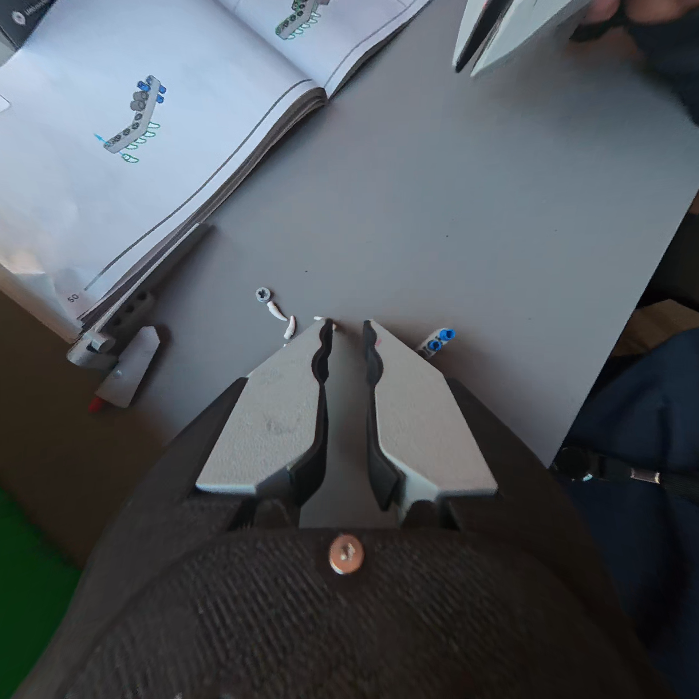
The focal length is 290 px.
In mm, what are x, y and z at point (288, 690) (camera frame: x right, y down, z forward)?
(-8, 43, 37)

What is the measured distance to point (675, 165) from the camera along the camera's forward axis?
0.220m

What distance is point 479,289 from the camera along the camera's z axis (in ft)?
0.590

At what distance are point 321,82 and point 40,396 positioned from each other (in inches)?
8.97

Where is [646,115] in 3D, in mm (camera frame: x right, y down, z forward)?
(225, -177, 222)

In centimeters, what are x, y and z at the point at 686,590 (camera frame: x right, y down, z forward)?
(19.7, 14.1, 17.1)

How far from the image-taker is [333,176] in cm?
17.5

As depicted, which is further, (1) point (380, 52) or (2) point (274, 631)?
(1) point (380, 52)

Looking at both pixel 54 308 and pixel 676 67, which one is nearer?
pixel 54 308

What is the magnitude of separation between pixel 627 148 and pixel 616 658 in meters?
0.307

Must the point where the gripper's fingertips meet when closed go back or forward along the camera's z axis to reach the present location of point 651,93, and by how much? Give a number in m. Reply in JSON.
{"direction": "forward", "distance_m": 0.074}

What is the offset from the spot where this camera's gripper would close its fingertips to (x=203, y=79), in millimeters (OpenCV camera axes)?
(-77, -127, 3)

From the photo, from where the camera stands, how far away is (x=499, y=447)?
2.86 inches

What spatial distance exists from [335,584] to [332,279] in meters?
0.142

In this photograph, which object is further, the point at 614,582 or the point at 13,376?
the point at 614,582

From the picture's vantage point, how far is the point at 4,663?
8.6cm

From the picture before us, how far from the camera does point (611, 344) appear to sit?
0.189m

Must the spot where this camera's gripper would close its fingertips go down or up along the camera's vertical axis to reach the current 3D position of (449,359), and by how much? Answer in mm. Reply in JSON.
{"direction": "down", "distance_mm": 21}

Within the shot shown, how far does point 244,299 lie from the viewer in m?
0.157

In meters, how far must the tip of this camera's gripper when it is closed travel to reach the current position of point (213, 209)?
0.097

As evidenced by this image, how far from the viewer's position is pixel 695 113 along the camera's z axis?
22.3cm

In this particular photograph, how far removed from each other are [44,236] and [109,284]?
3.7 centimetres

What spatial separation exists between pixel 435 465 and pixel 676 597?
23.6cm

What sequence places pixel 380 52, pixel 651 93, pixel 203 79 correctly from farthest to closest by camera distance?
pixel 651 93
pixel 380 52
pixel 203 79

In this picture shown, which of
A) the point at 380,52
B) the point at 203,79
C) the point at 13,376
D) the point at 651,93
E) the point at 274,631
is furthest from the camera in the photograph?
the point at 651,93

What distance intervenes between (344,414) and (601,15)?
0.901ft

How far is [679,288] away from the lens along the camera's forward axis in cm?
30.5
